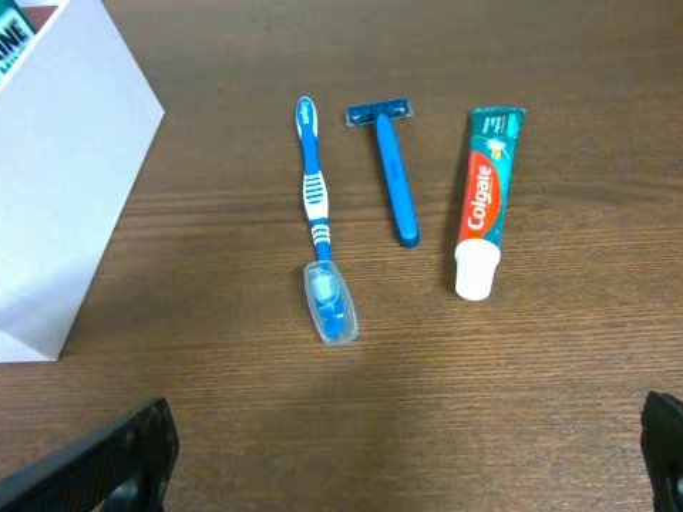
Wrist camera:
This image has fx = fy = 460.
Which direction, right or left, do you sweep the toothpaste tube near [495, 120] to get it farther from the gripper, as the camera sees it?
right

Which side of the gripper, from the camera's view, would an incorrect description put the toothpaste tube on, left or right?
left

